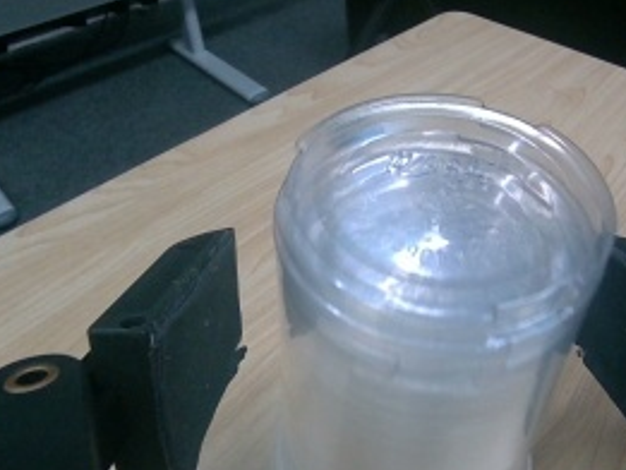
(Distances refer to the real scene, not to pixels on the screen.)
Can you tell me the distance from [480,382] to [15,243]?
13.87 inches

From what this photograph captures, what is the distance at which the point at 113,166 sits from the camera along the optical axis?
1.385 metres

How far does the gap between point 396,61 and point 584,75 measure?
17.5 centimetres

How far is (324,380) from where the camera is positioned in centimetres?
8.6

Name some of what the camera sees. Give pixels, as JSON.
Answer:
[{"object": "cups", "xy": [430, 322]}]

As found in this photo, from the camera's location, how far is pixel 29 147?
147.1cm

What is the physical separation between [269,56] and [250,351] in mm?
1627

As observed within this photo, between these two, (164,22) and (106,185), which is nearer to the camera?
(106,185)

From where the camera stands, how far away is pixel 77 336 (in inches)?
11.72

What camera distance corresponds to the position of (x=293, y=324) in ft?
0.287

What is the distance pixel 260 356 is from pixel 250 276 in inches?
2.25

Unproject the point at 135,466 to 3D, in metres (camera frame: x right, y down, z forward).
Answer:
(-0.024, 0.032, 0.074)

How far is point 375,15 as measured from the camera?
56.19 inches

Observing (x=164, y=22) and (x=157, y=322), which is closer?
(x=157, y=322)

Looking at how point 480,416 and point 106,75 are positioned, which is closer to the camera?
point 480,416

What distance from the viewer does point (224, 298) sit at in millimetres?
94

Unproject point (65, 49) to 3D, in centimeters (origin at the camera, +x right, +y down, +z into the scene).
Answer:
(-83.2, -62.9, 186.3)

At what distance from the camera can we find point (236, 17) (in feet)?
6.547
